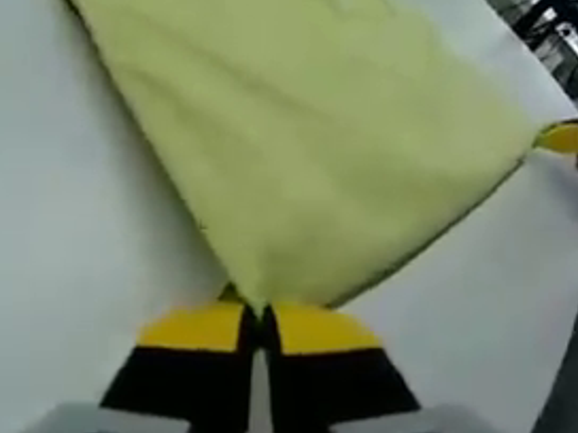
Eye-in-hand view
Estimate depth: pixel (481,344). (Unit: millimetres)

Estimated at 204 mm.

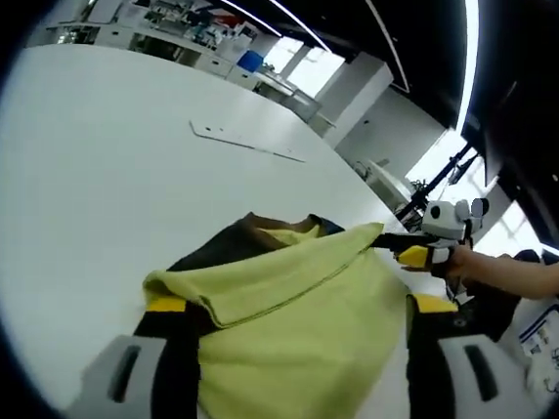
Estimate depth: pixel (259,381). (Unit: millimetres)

Estimated at 104 mm.

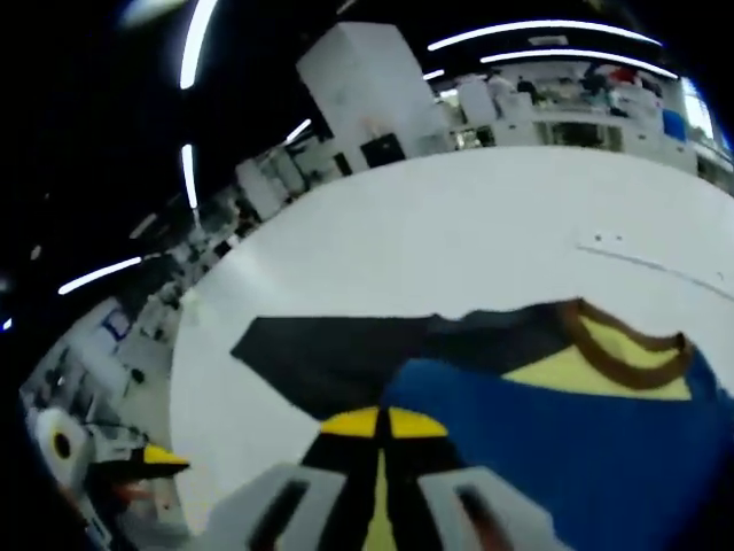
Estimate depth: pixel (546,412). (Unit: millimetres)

Estimated at 115 mm.

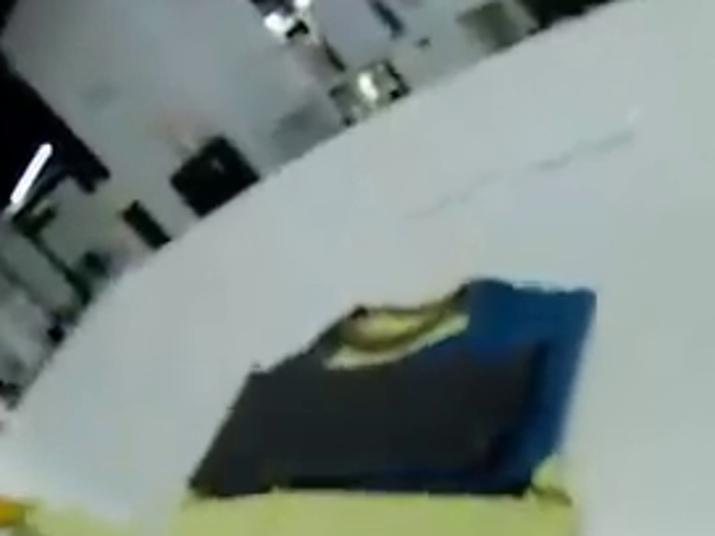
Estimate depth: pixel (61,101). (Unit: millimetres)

Estimated at 3057 mm.

